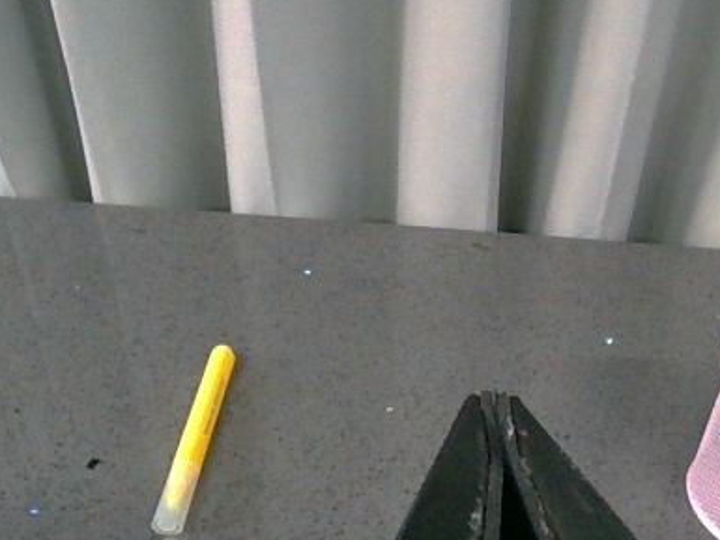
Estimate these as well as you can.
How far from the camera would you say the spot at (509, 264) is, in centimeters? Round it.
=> 60 centimeters
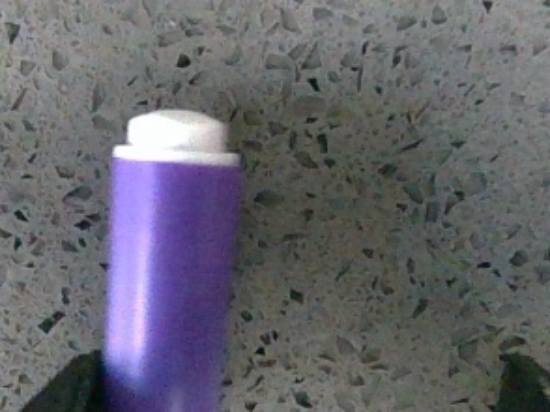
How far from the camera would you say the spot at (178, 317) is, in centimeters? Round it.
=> 9 centimeters
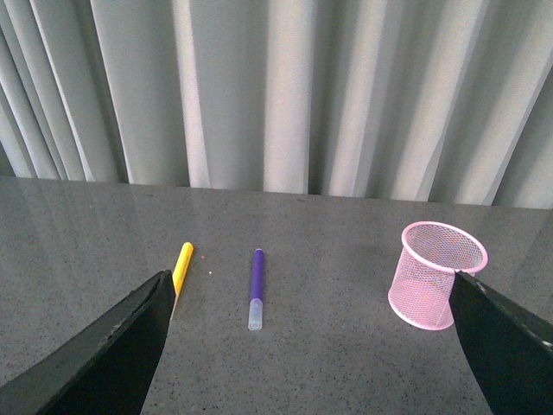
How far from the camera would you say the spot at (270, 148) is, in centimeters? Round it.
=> 64 centimeters
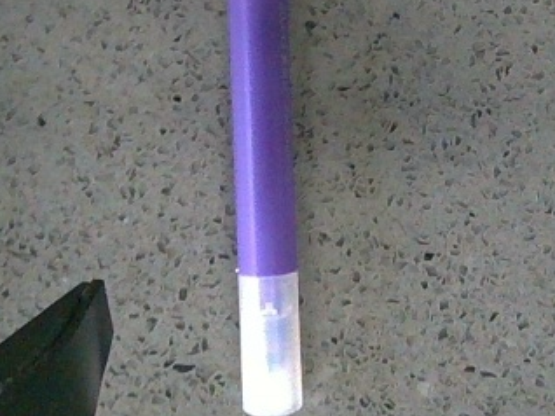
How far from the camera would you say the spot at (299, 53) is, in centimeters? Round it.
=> 19 centimeters
